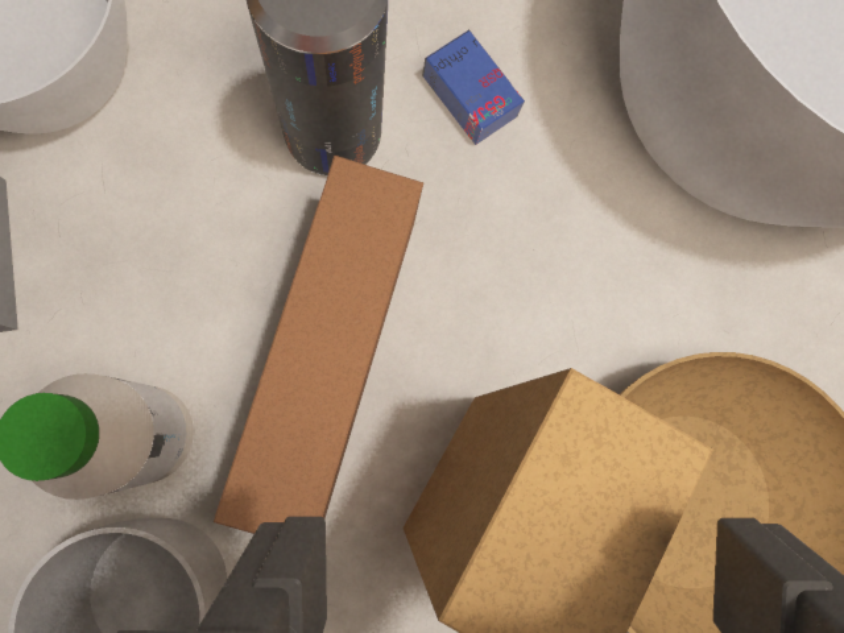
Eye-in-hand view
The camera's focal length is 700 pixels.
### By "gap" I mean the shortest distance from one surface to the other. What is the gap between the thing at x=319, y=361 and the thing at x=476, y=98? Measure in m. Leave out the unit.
0.06

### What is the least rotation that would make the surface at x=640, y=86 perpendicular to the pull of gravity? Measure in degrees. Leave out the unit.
76

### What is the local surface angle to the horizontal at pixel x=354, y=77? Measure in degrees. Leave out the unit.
90

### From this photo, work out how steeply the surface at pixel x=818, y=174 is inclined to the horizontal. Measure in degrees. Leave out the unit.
85

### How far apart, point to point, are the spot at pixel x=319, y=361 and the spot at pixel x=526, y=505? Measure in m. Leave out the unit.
0.14

